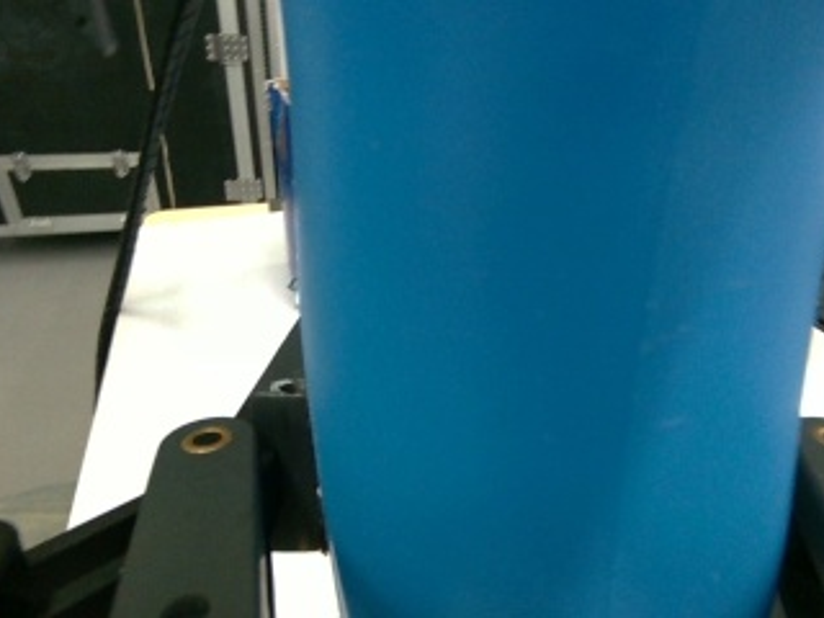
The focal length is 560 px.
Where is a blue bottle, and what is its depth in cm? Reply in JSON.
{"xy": [572, 158], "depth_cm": 4.1}
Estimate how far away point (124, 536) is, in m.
0.071
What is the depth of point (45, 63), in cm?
155.6
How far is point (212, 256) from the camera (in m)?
0.529
